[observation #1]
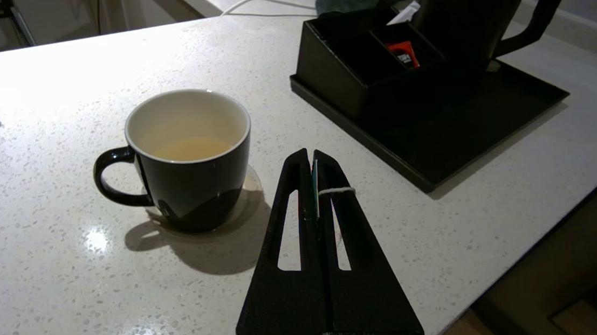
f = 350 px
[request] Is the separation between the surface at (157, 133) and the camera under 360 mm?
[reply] yes
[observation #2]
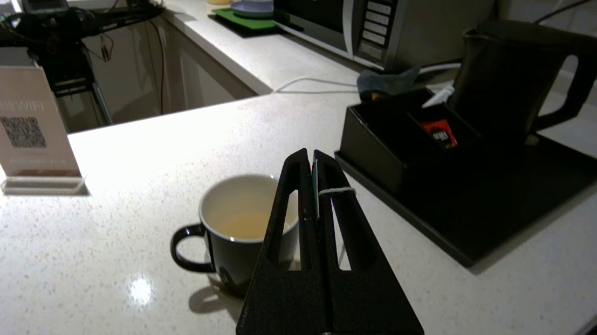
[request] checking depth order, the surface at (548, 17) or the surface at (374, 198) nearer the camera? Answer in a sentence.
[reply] That's the surface at (374, 198).
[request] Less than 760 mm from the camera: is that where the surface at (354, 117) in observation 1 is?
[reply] yes
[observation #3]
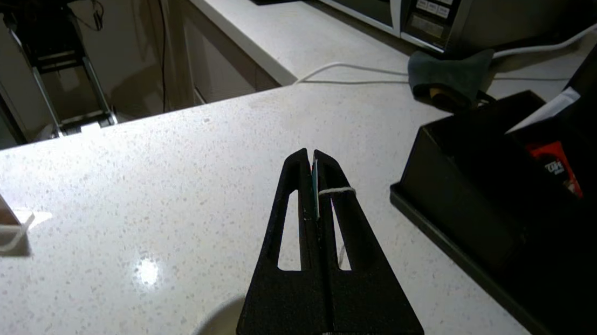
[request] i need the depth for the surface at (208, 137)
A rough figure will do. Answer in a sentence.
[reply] I'd estimate 432 mm.
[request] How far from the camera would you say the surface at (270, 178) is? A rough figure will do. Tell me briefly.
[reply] Around 383 mm.
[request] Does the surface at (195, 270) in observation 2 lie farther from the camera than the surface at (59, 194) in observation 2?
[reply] no
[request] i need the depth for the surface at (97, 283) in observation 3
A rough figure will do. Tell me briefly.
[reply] Around 272 mm.
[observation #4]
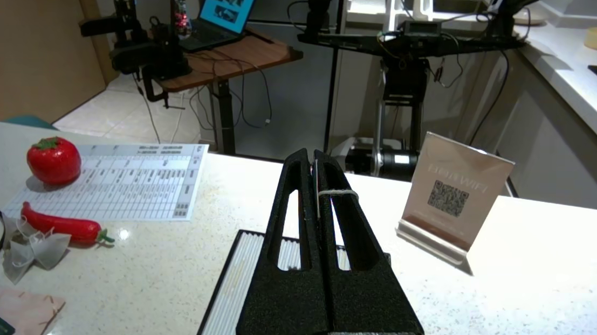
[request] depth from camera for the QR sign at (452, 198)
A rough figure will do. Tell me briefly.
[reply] Depth: 466 mm.
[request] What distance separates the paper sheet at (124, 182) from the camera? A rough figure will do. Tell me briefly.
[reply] About 578 mm.
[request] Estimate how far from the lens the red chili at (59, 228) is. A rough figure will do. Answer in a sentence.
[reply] The depth is 459 mm.
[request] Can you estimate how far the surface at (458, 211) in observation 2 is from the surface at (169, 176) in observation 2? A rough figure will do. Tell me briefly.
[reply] Best guess: 386 mm.
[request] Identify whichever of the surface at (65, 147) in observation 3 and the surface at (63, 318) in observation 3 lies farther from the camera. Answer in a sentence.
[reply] The farther one is the surface at (65, 147) in observation 3.
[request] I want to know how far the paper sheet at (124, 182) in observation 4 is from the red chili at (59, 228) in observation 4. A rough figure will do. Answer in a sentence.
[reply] The distance is about 136 mm.
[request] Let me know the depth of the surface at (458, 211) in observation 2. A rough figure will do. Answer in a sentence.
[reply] That's 456 mm.
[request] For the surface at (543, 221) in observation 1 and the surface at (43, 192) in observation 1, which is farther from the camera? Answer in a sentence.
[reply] My answer is the surface at (543, 221) in observation 1.
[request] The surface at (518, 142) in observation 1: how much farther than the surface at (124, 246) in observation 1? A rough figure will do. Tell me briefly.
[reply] Approximately 188 mm.
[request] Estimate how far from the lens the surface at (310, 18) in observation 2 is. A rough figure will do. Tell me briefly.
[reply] 904 mm.
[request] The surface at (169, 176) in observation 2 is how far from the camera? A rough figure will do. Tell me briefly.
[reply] About 478 mm.
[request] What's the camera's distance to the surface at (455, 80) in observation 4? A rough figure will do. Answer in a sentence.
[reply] It's roughly 1662 mm from the lens.
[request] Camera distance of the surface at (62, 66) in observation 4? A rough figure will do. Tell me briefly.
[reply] About 2191 mm from the camera.
